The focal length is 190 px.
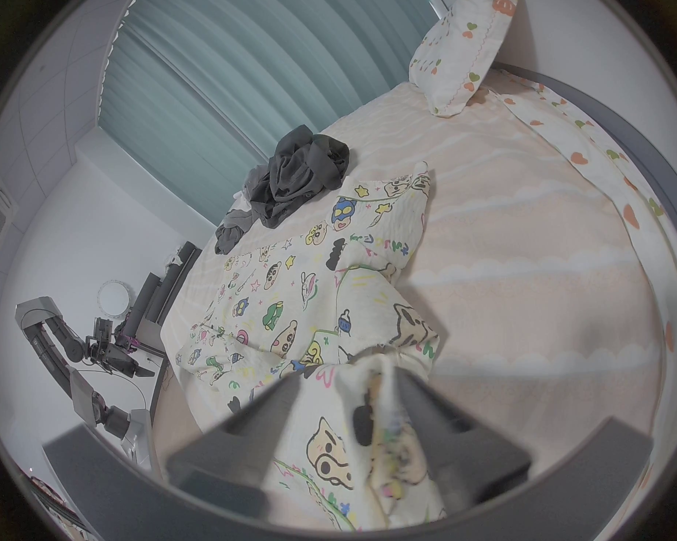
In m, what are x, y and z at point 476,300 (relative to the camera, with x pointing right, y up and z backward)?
(0.108, -0.023, -0.128)

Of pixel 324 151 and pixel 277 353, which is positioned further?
pixel 324 151

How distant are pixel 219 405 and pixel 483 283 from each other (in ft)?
1.256

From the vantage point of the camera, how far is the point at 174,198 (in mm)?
2053

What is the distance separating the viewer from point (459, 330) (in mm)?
126

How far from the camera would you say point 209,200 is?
2.103 metres

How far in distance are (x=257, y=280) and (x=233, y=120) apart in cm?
173.6

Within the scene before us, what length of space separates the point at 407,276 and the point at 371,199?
0.463 ft

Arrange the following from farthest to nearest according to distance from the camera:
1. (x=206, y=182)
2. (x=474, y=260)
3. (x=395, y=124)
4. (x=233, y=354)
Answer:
(x=206, y=182), (x=395, y=124), (x=233, y=354), (x=474, y=260)

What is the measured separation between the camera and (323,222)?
28.5 centimetres

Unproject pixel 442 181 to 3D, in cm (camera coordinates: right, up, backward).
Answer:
(13.3, 11.5, -21.2)

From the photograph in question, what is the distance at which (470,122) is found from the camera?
24.0 cm

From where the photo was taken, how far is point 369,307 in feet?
0.415

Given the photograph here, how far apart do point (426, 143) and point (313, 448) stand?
1.385 feet

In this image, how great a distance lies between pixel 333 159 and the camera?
384mm

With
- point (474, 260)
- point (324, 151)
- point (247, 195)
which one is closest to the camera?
point (474, 260)

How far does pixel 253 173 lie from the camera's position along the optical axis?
61.0cm

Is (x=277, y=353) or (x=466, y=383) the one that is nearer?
(x=466, y=383)

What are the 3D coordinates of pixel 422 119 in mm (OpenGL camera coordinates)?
(184, 337, -334)

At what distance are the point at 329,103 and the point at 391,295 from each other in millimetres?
1515

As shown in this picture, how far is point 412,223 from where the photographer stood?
0.187 meters

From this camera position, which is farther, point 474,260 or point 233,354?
point 233,354

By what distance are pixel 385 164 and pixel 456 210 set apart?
7.28 inches
